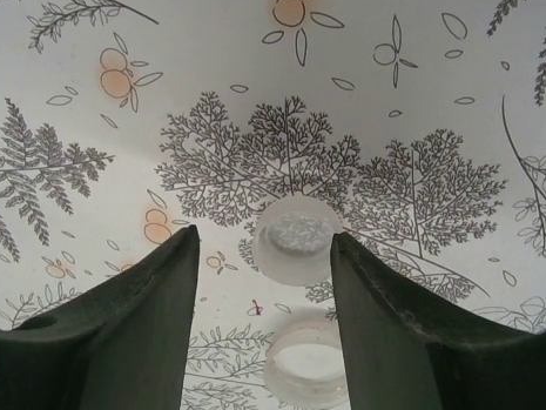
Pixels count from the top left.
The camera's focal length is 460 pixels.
1. depth from camera for the surface at (85, 249)
Options: 15.2 inches | 7.4 inches
7.4 inches
2. distance from camera to the surface at (314, 25)?
Options: 2.7 inches | 5.3 inches | 1.4 inches
5.3 inches
3. What depth would a depth sensor at the camera report for the surface at (190, 13)?
Options: 1.2 inches | 3.3 inches | 5.4 inches | 2.0 inches
5.4 inches
